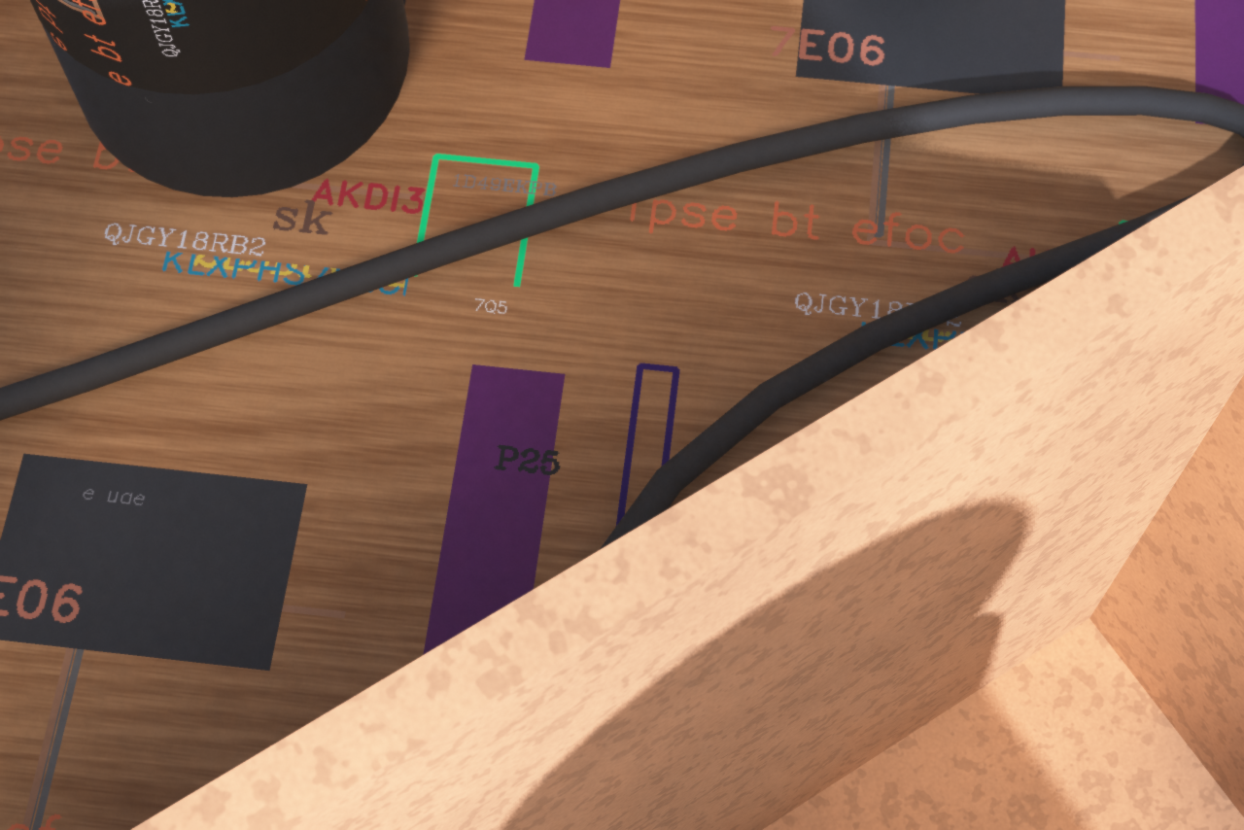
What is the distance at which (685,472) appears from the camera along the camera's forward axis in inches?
15.54

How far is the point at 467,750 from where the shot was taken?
0.708 ft

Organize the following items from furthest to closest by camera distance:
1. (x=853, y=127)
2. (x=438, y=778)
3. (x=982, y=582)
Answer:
(x=853, y=127) > (x=982, y=582) > (x=438, y=778)

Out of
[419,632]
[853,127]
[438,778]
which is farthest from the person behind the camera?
[853,127]

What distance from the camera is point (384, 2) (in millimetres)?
412

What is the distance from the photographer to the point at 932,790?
0.37m

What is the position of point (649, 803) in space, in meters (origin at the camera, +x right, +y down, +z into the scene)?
(0.004, 0.058, 0.292)

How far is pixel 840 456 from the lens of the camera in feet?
0.71

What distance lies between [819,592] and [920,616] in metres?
0.05

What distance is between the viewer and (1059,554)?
12.41 inches

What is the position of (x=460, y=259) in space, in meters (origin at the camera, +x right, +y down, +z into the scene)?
(-0.035, -0.033, 0.420)

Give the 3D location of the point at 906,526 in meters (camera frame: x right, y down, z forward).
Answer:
(0.036, 0.014, 0.245)

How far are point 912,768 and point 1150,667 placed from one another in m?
0.05

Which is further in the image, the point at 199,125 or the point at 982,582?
the point at 199,125

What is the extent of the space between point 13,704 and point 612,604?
21.2 centimetres

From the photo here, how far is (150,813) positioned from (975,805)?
0.16m

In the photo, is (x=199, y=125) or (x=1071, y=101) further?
(x=1071, y=101)

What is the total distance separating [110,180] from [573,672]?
255mm

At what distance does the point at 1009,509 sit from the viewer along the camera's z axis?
0.885 ft

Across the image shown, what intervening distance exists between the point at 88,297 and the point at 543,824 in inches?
8.00

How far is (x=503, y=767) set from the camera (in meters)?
0.23

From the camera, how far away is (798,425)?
0.41m

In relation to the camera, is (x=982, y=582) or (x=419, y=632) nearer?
(x=982, y=582)
